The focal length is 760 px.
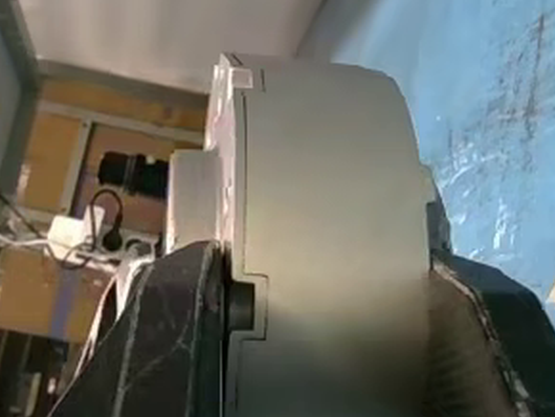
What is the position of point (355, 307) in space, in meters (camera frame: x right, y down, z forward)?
(0.009, 0.011, 0.088)

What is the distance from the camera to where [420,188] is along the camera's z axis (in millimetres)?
96

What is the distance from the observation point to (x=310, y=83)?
106 mm

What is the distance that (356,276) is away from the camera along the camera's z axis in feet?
0.29

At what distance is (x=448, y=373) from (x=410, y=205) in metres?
0.02

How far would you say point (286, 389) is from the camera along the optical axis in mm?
87

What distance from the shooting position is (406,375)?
0.291 ft

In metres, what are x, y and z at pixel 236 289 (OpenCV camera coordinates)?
(-0.005, 0.009, 0.087)

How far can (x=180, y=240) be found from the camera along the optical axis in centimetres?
10.9

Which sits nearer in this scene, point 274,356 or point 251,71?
point 274,356

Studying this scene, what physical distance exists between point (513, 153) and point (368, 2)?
42.4 cm

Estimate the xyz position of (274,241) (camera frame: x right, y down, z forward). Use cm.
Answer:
(0.0, 0.4, 9.0)

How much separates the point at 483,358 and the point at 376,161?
3.2cm

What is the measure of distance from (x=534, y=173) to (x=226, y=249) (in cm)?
25.7

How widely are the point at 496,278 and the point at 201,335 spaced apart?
0.03 metres

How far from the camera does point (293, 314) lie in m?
0.09

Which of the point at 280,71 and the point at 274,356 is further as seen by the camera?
the point at 280,71

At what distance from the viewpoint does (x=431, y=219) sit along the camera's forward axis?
9.6 centimetres

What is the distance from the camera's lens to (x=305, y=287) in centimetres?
8.8
